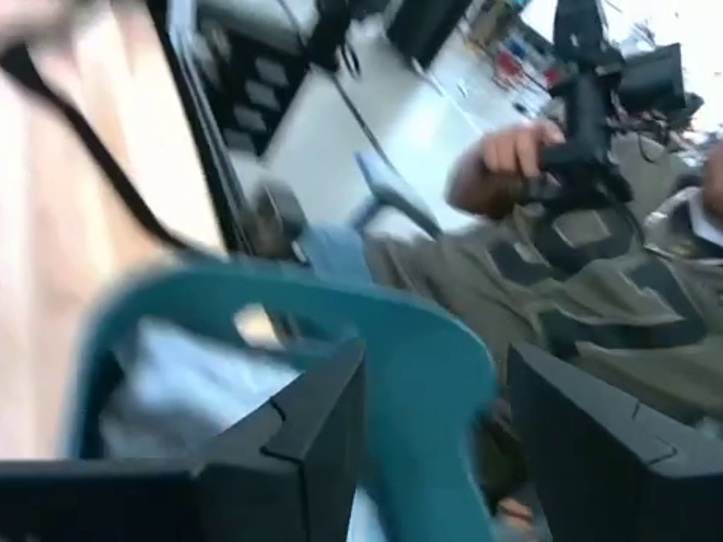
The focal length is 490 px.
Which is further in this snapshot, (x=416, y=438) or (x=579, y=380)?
(x=416, y=438)

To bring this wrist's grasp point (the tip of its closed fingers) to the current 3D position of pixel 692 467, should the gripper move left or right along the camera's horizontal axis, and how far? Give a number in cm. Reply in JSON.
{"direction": "right", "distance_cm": 2.0}

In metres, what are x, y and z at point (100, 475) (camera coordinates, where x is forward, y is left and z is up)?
(0.036, 0.019, -0.015)

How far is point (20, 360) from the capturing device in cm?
27.1

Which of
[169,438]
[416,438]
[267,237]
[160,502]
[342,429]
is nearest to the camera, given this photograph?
[160,502]

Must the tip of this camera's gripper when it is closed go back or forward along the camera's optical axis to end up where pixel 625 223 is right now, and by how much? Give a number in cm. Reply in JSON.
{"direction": "forward", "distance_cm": 39.6}

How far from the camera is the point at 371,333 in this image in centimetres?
25.3

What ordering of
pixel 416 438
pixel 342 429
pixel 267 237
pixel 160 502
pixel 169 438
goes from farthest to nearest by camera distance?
pixel 267 237
pixel 416 438
pixel 169 438
pixel 342 429
pixel 160 502

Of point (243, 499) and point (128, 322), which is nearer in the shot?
point (243, 499)

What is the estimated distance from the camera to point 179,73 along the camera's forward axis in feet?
2.12

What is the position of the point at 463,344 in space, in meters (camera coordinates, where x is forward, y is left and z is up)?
(0.253, -0.054, -0.038)

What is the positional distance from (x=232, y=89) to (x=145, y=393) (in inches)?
33.90

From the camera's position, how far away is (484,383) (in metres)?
0.26

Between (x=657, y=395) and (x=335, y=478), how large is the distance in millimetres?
466

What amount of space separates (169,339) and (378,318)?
0.319ft

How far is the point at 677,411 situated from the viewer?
0.43 m

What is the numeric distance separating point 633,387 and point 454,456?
0.27 meters

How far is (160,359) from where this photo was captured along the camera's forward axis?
201mm

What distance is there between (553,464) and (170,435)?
0.16 m

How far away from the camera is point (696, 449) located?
0.189ft

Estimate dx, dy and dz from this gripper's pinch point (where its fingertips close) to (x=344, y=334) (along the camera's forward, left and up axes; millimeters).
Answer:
(140, 26, -12)

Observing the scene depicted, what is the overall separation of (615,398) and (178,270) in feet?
0.57

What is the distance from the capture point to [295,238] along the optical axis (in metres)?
0.45

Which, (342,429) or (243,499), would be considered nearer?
(243,499)

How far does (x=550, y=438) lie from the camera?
81 mm

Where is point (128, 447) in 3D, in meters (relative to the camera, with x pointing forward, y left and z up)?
(0.194, 0.090, -0.069)

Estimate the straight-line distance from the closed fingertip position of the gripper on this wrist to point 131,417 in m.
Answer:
0.14
